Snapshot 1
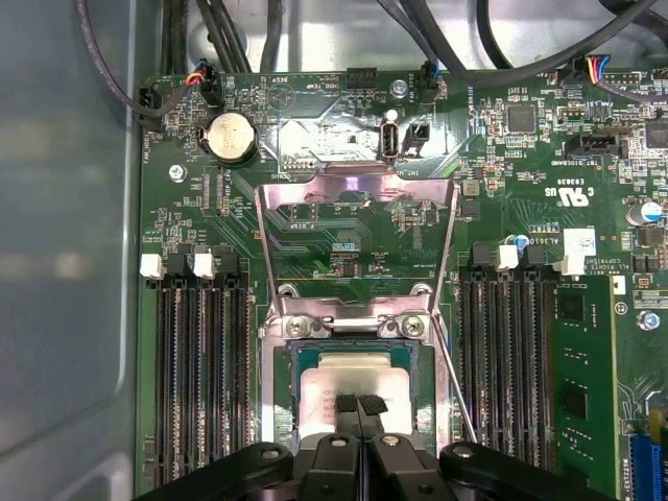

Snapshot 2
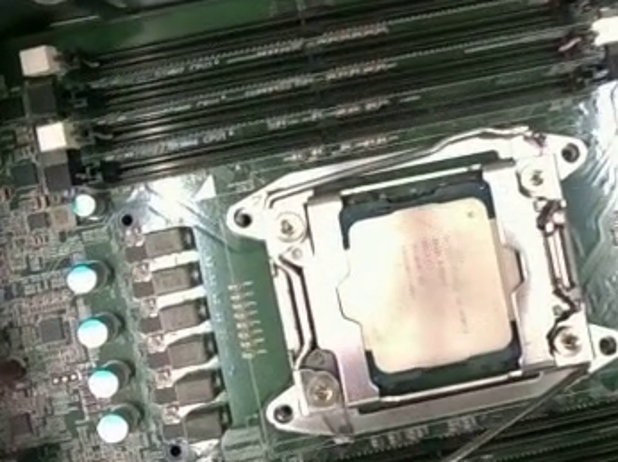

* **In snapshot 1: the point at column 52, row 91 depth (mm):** 126
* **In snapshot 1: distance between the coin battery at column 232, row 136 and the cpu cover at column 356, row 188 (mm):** 56
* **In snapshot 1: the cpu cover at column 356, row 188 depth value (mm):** 166
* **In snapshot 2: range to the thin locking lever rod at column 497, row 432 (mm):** 195
